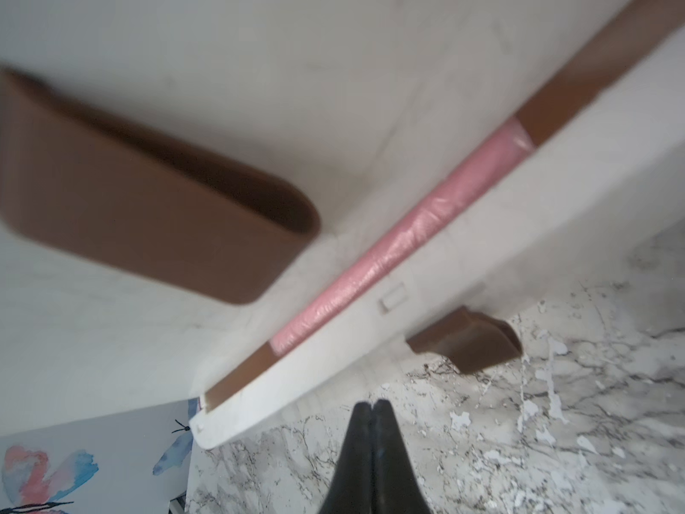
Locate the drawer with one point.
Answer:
(440,276)

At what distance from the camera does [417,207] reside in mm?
65

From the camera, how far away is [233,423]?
126mm

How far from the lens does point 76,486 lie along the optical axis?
18.04 inches

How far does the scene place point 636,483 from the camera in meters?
0.133

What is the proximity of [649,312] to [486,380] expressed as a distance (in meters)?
0.095

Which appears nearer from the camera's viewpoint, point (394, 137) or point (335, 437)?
point (394, 137)

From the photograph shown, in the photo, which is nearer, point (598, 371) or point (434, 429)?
point (598, 371)

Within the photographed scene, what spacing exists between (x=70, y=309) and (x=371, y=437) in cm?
7.2

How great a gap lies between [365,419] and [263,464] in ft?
1.144

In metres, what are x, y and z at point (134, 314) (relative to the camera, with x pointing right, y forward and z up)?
(-0.048, 0.071, -0.012)

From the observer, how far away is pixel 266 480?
0.348 meters

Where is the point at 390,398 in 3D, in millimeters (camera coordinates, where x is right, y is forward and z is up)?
(41, 241, -112)

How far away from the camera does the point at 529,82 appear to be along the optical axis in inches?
1.83

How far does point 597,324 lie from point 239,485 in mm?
437

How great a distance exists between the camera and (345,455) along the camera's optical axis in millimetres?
71

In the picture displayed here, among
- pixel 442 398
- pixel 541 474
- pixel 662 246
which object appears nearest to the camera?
pixel 662 246

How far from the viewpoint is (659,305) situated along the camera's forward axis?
0.443 feet
